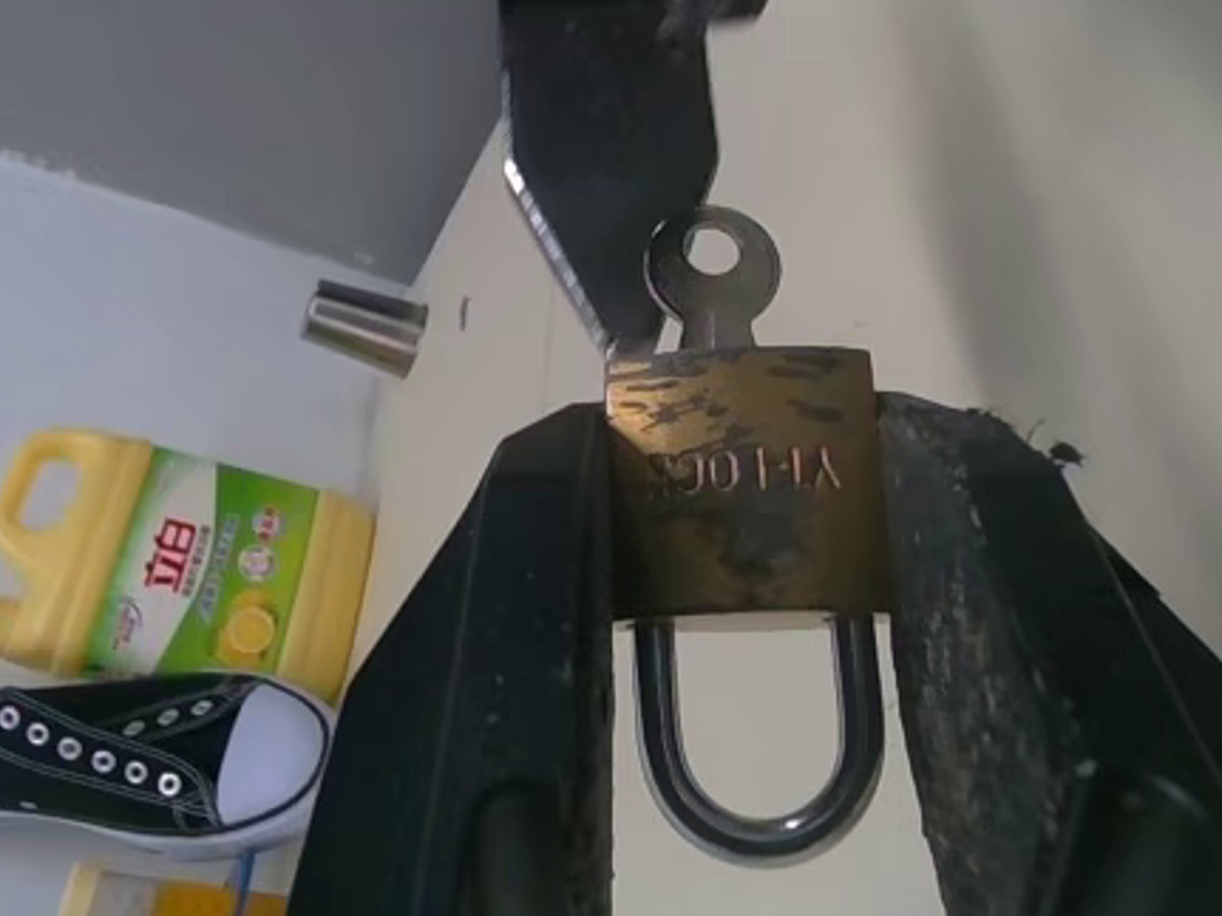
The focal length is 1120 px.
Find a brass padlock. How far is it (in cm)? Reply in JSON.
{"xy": [747, 466], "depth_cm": 9.2}
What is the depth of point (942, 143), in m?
0.24
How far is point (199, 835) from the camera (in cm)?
47.8
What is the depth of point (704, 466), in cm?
9.2
